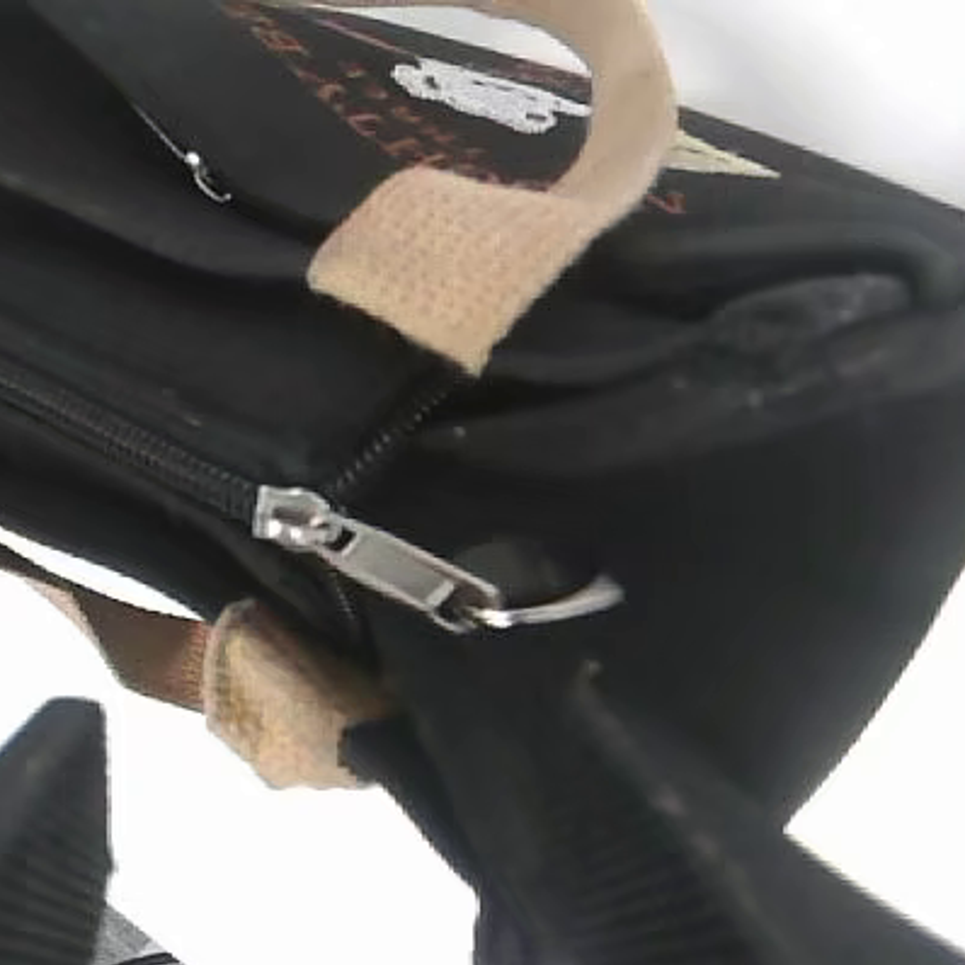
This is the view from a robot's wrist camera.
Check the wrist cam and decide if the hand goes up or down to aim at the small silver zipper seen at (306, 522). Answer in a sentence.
Head up to aim at the small silver zipper seen at (306, 522).
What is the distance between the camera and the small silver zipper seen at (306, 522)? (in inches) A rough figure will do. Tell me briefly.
Close to 6 inches.
